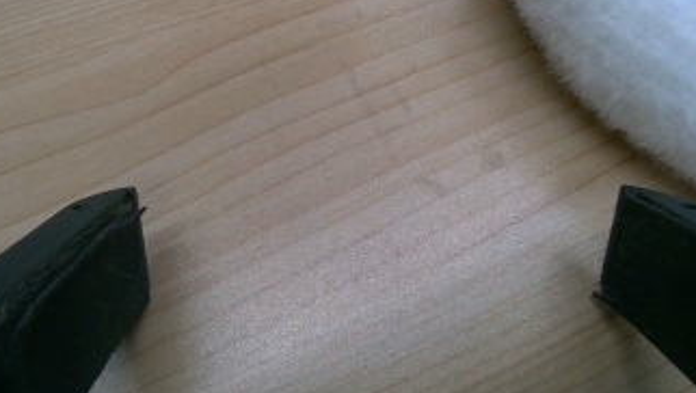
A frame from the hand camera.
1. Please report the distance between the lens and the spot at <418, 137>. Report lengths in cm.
12 cm.
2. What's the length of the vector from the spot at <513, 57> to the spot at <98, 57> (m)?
0.11 m.
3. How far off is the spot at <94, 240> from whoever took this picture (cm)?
7 cm.
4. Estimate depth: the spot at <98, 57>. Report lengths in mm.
124 mm.
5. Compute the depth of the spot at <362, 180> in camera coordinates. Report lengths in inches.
4 in.
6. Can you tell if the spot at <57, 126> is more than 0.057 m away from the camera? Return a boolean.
True
